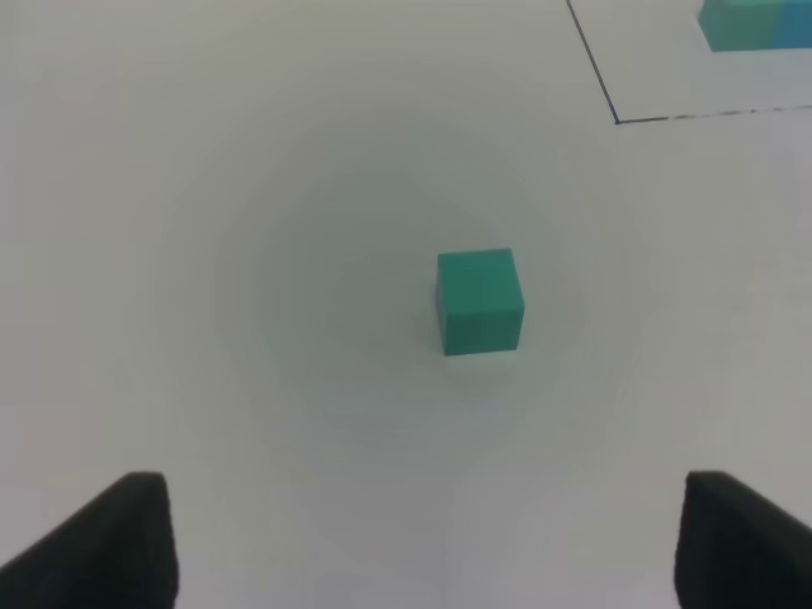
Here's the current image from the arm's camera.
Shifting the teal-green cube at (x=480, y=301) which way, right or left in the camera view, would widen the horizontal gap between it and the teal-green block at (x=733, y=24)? left
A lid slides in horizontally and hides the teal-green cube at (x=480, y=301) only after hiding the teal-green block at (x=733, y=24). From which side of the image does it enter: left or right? right
